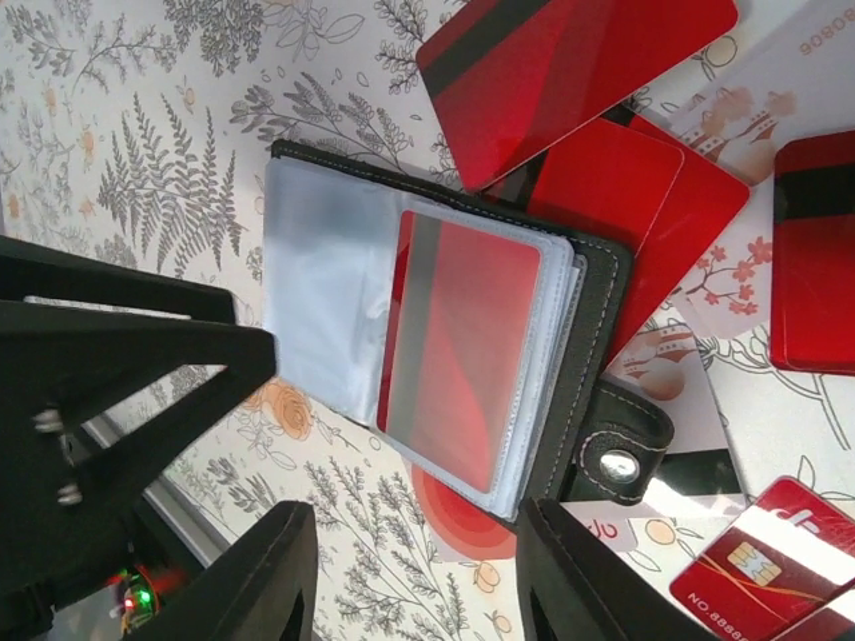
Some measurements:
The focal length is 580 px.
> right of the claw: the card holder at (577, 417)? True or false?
true
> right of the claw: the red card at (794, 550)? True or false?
true
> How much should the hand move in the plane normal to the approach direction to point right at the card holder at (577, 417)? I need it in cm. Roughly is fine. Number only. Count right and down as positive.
5, 3
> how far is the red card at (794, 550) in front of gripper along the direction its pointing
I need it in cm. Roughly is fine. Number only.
4
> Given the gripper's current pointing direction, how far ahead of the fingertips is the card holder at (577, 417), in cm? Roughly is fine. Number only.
7
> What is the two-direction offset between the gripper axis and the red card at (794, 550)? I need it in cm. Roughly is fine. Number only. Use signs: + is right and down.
10, 5
